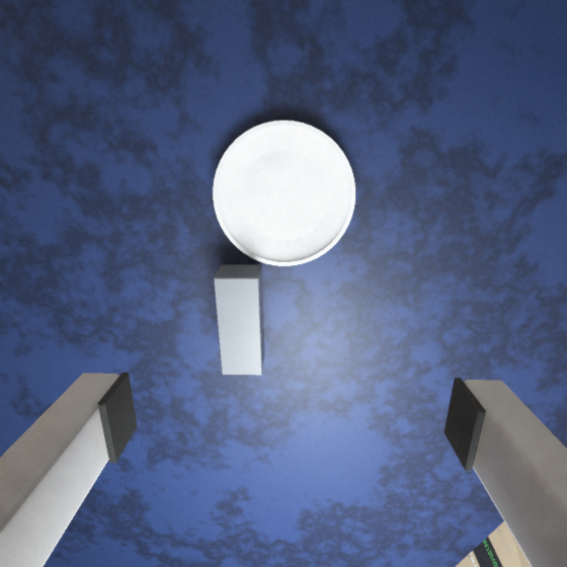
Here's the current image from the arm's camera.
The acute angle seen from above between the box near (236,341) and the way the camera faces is 5°.
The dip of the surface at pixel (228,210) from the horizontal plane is 22°.
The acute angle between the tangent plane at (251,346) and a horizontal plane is 0°.
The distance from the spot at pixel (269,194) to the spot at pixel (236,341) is 16.9 cm.
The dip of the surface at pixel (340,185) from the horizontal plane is 21°.
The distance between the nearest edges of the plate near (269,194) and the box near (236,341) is 0.7 cm.
